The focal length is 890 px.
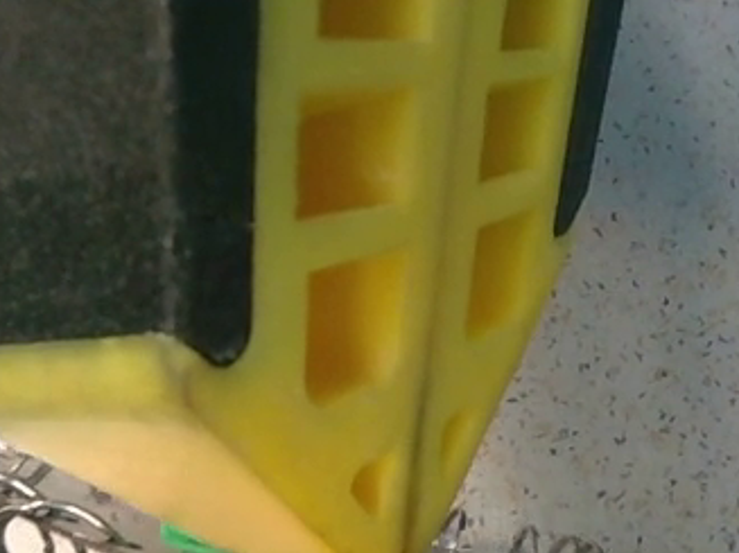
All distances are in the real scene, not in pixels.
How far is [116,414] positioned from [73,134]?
17mm

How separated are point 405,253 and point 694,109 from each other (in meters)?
0.261

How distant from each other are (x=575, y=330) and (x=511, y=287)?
196mm

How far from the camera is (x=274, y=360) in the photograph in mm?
53

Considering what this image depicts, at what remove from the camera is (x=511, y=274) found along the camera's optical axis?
0.258ft

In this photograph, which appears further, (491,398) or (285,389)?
(491,398)

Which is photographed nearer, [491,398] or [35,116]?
[35,116]

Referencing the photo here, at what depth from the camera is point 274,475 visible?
2.25 inches

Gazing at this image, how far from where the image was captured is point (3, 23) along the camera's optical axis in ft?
0.160

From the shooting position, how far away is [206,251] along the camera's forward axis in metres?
0.047

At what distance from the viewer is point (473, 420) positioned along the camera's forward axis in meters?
0.079

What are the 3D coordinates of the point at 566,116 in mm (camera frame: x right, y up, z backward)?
(17, 14, -77)

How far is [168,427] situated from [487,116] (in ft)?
0.117

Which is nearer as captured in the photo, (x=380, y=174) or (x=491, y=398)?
(x=380, y=174)

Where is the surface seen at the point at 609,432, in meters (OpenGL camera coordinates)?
(0.072, -0.047, -0.261)

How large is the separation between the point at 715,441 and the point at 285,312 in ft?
0.800

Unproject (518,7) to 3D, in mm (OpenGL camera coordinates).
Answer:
(12, 21, -71)

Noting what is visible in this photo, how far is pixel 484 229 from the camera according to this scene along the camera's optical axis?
0.249ft

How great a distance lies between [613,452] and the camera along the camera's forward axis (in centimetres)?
26.0

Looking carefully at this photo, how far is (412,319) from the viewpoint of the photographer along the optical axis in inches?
2.56
